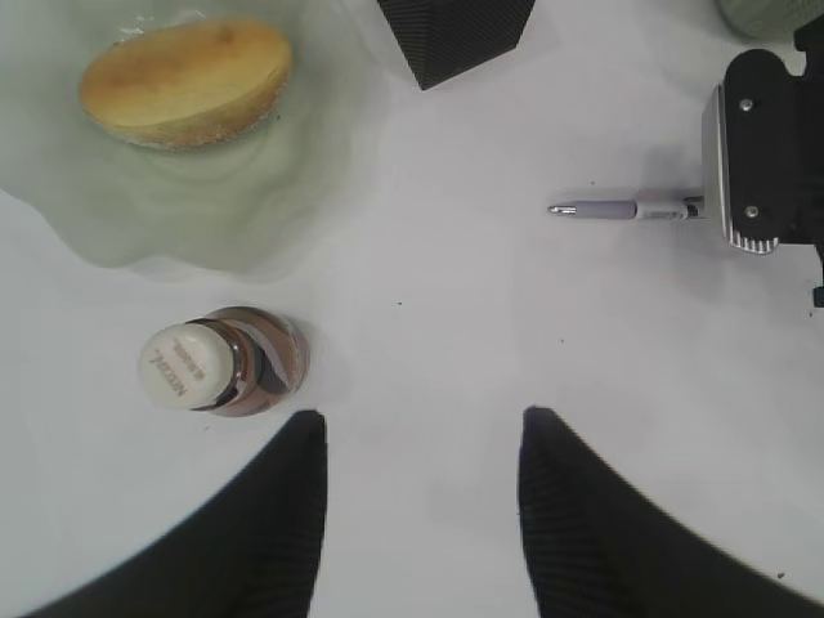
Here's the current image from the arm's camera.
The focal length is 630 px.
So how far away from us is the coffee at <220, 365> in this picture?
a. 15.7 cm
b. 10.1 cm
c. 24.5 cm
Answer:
c.
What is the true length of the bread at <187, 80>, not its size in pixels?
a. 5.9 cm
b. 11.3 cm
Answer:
b.
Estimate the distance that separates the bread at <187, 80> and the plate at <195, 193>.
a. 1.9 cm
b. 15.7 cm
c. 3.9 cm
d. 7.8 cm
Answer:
d.
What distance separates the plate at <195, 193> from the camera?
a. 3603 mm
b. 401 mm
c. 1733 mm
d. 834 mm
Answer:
b.
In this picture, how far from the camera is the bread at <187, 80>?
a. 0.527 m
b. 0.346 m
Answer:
b.
